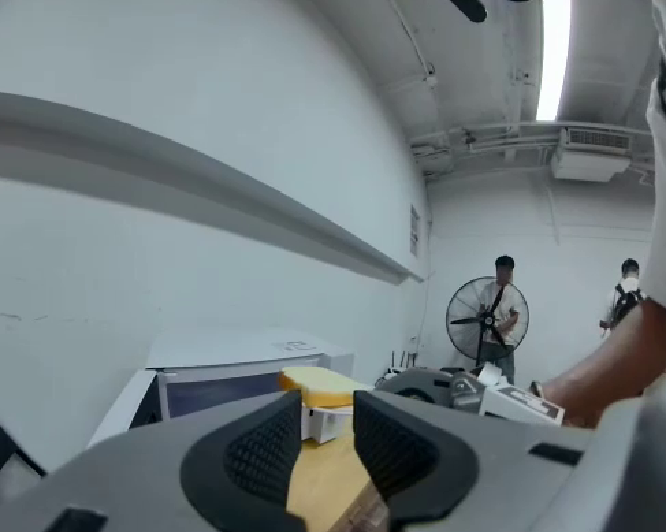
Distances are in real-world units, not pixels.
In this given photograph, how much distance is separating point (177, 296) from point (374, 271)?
1475 millimetres

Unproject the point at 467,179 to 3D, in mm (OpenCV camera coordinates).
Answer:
(2049, -1369, 2793)

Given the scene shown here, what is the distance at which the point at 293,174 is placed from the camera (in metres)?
0.815

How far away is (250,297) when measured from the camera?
0.811 m

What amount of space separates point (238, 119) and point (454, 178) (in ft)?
10.912

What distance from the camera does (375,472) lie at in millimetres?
65

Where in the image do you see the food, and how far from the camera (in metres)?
(317,382), 0.244 metres

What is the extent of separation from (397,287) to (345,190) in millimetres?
1426

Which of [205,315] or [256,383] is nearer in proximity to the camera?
[256,383]

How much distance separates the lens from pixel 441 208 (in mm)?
2968

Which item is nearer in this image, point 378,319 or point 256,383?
point 256,383

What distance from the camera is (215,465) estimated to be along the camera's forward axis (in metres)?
0.038

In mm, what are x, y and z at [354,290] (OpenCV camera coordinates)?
(162, 180, 1501)

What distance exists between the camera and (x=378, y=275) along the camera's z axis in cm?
183.7

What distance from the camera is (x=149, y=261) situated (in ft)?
1.681

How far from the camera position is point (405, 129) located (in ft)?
7.571

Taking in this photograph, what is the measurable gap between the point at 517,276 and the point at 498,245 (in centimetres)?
49.1

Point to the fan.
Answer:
(486,316)

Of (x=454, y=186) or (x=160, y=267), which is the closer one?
(x=160, y=267)
